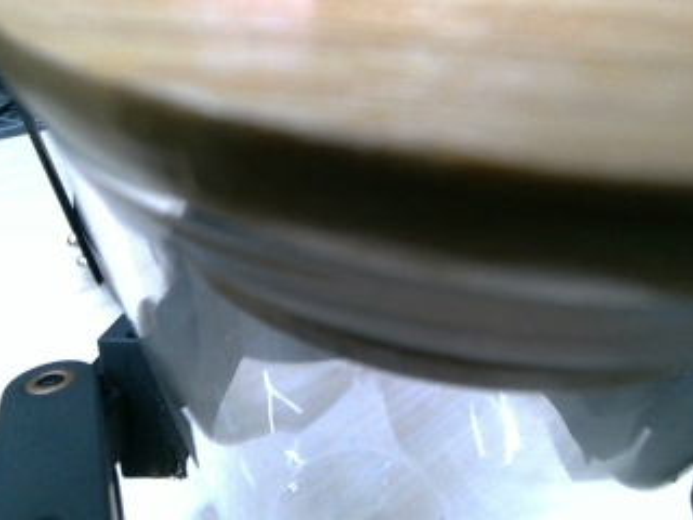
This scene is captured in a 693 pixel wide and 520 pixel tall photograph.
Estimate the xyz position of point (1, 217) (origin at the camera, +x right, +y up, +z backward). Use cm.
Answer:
(-23.4, 2.9, -31.2)

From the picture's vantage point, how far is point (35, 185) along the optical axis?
1.118ft

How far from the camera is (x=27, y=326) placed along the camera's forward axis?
242mm

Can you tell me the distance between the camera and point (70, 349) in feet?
0.762

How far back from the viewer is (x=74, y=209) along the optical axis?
0.249 metres

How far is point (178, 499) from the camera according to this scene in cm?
17.9

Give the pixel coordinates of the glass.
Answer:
[356,445]

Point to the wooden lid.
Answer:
(399,74)

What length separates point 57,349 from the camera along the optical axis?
0.761ft

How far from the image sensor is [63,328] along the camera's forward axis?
0.795 ft

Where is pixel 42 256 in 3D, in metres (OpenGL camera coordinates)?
(-0.187, 0.002, -0.283)

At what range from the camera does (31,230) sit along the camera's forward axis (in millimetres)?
302
